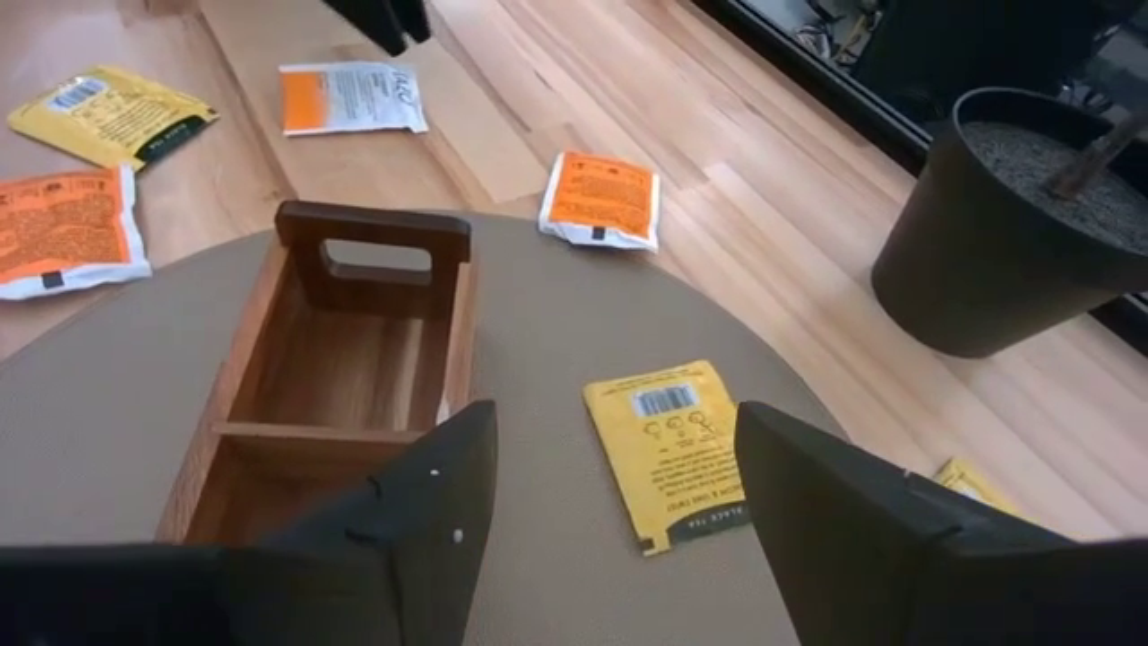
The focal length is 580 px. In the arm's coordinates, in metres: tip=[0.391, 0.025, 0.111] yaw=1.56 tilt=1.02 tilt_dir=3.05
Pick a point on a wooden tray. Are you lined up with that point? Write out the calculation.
Wooden tray: at (350, 366)
Spot straight below the gripper: (548, 589)
Gap right in the picture ≈ -0.084 m
Gap up in the picture ≈ 0.079 m
Picture right, in the arm's axes = (cos(yaw), sin(yaw)) = (cos(1.56), sin(1.56)) = (0.011, 1.000)
Picture up, in the arm's axes = (-sin(yaw), cos(yaw)) = (-1.000, 0.011)
Move = gap right · picture right + gap up · picture up = -0.084 · (0.011, 1.000) + 0.079 · (-1.000, 0.011) = (-0.080, -0.083) m
Goal = tip + move = (0.391, 0.025) + (-0.080, -0.083) = (0.311, -0.058) m
Distance to move = √((-0.080)² + (-0.083)²) = 0.115 m
Lined up (within 0.02 m)? 0.115 ≥ 0.02, so no
